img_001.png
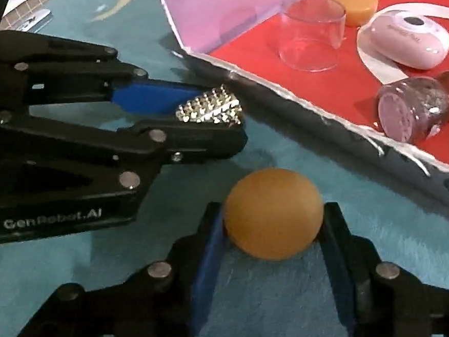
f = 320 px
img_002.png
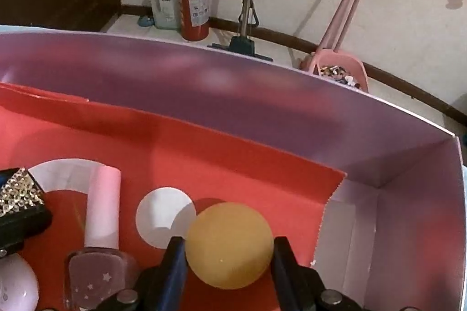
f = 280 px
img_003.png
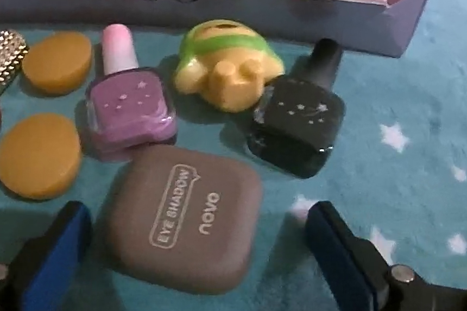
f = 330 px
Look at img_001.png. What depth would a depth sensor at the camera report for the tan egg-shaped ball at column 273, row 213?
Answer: ~0.102 m.
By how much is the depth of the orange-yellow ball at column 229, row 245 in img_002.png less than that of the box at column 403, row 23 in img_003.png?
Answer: 0.046 m.
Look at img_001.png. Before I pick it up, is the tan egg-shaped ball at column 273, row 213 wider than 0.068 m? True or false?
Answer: False.
